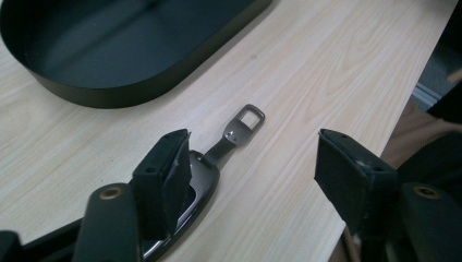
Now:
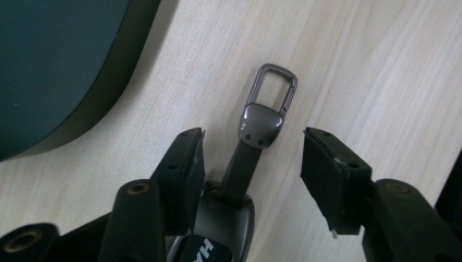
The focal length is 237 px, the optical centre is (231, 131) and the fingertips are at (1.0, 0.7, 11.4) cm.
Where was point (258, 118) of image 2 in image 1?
[237, 128]
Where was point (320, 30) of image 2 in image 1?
[283, 100]
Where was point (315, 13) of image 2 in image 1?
[282, 92]
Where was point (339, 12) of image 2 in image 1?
[295, 95]
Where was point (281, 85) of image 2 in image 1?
[255, 119]
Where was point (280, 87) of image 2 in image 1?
[254, 120]
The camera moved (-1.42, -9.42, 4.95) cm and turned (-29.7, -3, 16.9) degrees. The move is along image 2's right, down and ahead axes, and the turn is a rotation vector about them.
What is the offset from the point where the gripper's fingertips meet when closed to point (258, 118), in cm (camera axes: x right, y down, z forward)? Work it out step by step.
Match in image 1: (237, 128)
Lens distortion: small
With the camera's turn undone = (237, 128) rotated by (29.7, 3, -16.9) degrees = (230, -10)
Parallax in y = -10 - 118 = -128 px
Pixels from centre = -10 - 131 = -141 px
Depth = (focal length * move down - pixels from centre * move ahead) / parallax = (237 * (-9.42) - (-141) * 4.95) / (-128) = (-2232.54 - (-697.95)) / (-128) = -1534.59 / (-128) = 12.0 cm
Right of the camera = (x - centre x) * depth / focal length = (258 - 231) * 12.0 / 237 = 1.4 cm
Down from the camera = (y - centre y) * depth / focal length = (118 - 131) * 12.0 / 237 = -0.7 cm
From the fingertips = (right, down, depth) - fingertips = (1.4, -0.7, 12.0) - (1.0, 0.7, 11.4) = (0.4, -1.4, 0.6) cm
Between the fingers? maybe
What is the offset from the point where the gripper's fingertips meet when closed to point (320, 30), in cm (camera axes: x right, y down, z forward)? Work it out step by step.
Match in image 1: (283, 100)
Lens distortion: small
With the camera's turn undone = (283, 100) rotated by (29.7, 3, -16.9) degrees = (276, -70)
Parallax in y = -70 - 30 = -100 px
Pixels from centre = -70 - 131 = -201 px
Depth = (focal length * move down - pixels from centre * move ahead) / parallax = (237 * (-9.42) - (-201) * 4.95) / (-100) = (-2232.54 - (-994.95)) / (-100) = -1237.59 / (-100) = 12.4 cm
Right of the camera = (x - centre x) * depth / focal length = (320 - 231) * 12.4 / 237 = 4.7 cm
Down from the camera = (y - centre y) * depth / focal length = (30 - 131) * 12.4 / 237 = -5.3 cm
From the fingertips = (right, down, depth) - fingertips = (4.7, -5.3, 12.4) - (1.0, 0.7, 11.4) = (3.7, -6.0, 1.0) cm
Between the fingers? no
